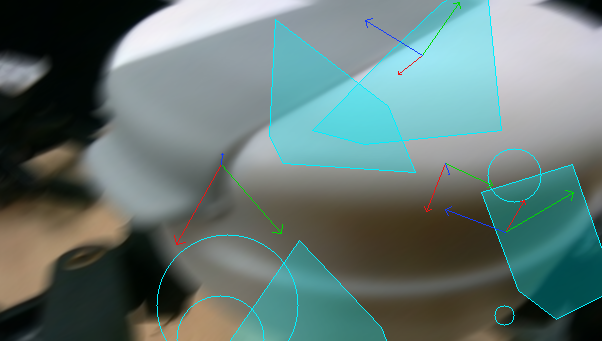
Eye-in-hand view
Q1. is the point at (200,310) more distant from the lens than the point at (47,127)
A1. no

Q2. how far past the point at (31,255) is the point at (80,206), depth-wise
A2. 4.2 centimetres

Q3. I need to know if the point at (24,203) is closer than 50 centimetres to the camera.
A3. yes

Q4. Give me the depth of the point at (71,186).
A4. 27.1 centimetres

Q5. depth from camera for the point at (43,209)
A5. 29.5 centimetres

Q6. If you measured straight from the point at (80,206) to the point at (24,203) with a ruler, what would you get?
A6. 6.2 centimetres

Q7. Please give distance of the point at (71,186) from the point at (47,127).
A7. 9.3 centimetres

